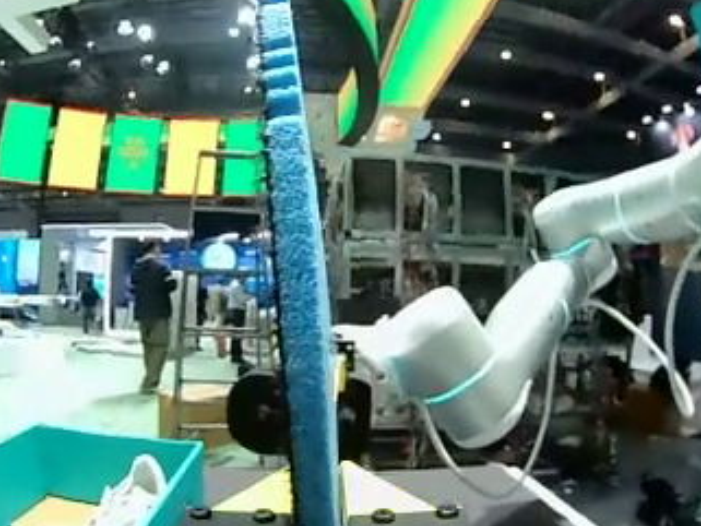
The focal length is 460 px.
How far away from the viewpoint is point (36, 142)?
551.9 cm

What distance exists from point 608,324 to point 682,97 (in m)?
5.724

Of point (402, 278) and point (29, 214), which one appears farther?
point (29, 214)

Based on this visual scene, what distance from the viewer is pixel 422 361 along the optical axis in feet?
1.498

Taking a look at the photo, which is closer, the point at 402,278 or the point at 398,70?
the point at 402,278

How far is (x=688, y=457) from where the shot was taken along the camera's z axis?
205.1 centimetres

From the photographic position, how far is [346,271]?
2.476 meters

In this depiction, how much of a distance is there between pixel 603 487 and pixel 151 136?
21.781ft

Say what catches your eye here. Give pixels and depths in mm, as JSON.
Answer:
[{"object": "insole", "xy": [293, 321], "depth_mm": 74}]

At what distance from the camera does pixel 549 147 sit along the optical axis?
6.856 m

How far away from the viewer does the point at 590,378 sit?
8.483 ft

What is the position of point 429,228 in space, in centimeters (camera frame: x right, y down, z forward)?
(41.0, -18.6, 239.9)

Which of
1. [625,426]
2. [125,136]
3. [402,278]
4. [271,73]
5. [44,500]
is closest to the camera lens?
[271,73]

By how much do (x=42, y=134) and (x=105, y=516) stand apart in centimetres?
708.0

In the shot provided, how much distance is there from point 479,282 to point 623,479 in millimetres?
1564

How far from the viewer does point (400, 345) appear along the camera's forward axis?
18.31 inches

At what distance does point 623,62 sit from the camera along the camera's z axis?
5256 mm

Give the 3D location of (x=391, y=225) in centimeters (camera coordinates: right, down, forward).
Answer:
(21.8, -19.7, 242.8)
